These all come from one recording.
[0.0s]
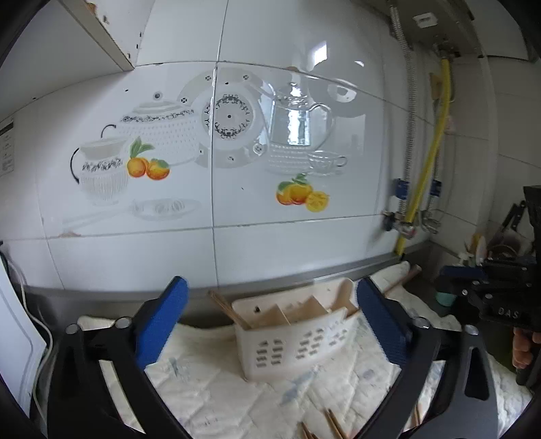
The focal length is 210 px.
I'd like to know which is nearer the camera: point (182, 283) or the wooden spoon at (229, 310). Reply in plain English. Point (182, 283), I think.
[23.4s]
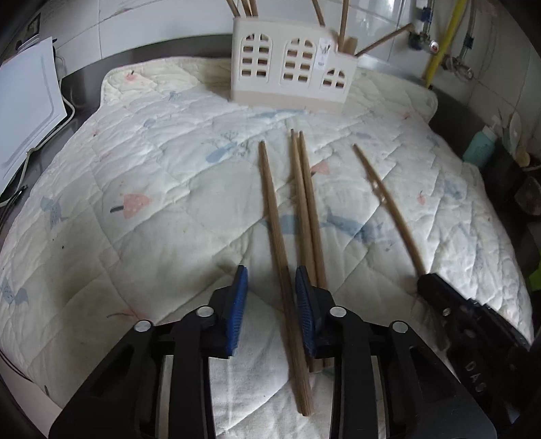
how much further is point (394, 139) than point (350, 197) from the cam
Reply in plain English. Point (394, 139) sits 0.101 m further back.
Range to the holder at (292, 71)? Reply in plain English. The holder at (292, 71) sits about 0.247 m away.
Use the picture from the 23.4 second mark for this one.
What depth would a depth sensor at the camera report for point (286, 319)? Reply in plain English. Looks like 0.112 m.
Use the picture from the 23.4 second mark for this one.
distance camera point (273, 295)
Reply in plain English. Roughly 0.121 m.
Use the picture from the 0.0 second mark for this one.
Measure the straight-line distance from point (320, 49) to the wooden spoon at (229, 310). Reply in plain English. It comes to 0.408 m.
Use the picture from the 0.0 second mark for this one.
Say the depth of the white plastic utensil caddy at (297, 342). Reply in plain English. It's 0.249 m away.
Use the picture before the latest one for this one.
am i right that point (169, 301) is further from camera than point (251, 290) no
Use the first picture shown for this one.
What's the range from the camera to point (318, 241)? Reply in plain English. Roughly 0.386 m from the viewpoint.
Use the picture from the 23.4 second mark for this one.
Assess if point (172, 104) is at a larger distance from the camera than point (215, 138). yes
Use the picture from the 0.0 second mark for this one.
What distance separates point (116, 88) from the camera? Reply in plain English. Depth: 0.191 m.
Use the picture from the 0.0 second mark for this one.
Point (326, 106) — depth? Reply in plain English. It's roughly 0.304 m from the lens.
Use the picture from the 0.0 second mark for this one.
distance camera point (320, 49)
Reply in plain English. 0.264 m, roughly.
